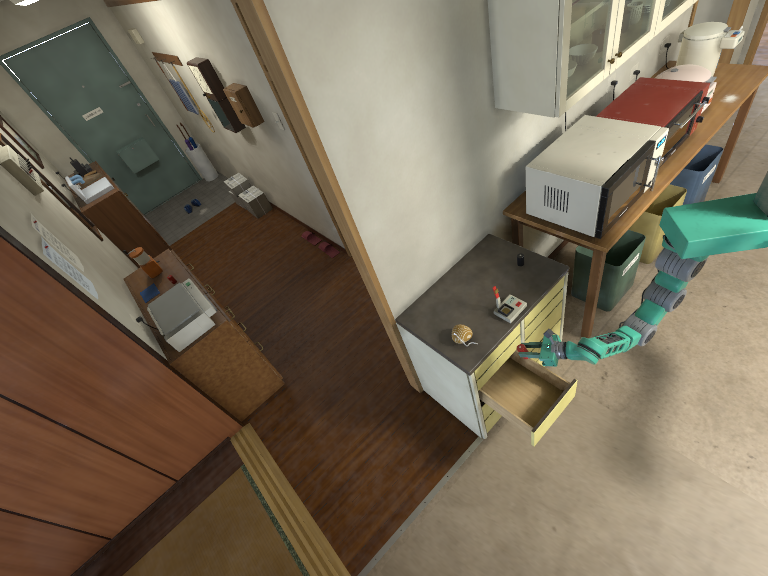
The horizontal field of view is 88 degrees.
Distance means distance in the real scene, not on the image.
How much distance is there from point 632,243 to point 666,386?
0.818 meters

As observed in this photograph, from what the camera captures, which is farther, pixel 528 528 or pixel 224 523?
pixel 224 523

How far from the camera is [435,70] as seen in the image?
1412 millimetres

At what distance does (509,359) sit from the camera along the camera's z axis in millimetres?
1962

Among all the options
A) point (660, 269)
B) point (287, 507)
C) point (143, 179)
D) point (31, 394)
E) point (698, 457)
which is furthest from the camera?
point (143, 179)

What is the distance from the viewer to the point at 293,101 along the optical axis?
44.61 inches

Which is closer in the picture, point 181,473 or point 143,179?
point 181,473

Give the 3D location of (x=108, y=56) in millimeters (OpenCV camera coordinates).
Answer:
(-2945, -2475, 4223)

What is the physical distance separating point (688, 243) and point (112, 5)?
5190mm

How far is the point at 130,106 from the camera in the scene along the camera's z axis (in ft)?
14.852

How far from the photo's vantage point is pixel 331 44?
1129mm

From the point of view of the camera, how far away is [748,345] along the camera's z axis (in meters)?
2.067

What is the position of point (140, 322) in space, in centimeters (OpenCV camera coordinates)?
(-138.3, 19.6, 224.4)

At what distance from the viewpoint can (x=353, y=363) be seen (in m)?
2.668

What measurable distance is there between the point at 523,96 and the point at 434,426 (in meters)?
1.701

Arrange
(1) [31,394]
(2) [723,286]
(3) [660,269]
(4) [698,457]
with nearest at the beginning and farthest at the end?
(3) [660,269] → (1) [31,394] → (4) [698,457] → (2) [723,286]

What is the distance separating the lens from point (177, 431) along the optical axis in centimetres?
223.8

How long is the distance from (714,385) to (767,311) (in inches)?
23.23

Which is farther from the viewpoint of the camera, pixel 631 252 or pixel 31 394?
pixel 631 252

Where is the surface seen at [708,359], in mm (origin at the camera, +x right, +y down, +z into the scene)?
(1704, 376, 2075)

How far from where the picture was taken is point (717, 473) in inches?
68.82

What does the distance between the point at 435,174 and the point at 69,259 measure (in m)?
1.809

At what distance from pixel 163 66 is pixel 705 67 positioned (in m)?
4.531
